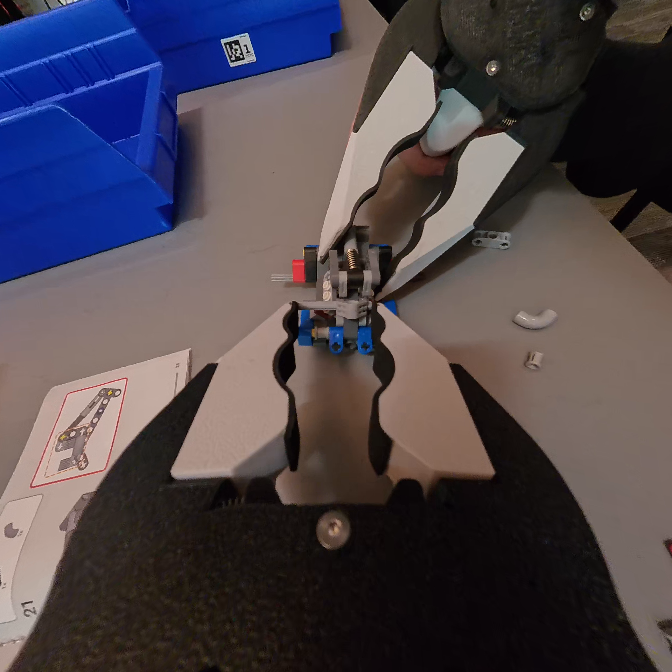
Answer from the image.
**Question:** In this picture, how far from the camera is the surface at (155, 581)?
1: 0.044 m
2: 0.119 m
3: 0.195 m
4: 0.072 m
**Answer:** 1

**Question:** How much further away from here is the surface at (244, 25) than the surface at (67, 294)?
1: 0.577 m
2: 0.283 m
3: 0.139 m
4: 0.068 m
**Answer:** 3

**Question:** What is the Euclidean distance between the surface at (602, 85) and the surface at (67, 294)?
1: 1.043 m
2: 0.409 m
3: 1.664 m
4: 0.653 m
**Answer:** 2

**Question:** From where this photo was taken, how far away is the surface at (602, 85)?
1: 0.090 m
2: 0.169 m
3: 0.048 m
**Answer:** 2

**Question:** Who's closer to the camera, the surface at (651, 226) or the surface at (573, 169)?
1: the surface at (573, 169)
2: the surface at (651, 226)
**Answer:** 1

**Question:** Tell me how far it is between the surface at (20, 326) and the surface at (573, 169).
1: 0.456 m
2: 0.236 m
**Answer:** 1

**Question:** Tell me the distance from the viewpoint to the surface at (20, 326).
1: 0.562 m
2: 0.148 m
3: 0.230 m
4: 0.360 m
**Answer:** 3

